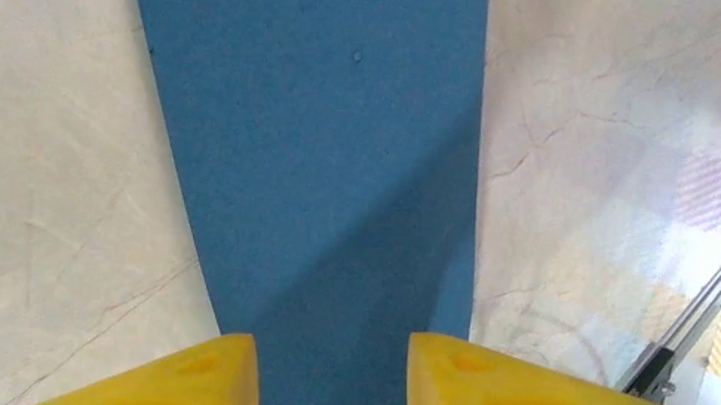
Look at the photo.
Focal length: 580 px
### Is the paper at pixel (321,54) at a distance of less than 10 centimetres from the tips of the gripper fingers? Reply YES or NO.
YES

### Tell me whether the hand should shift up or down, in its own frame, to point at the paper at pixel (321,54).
up

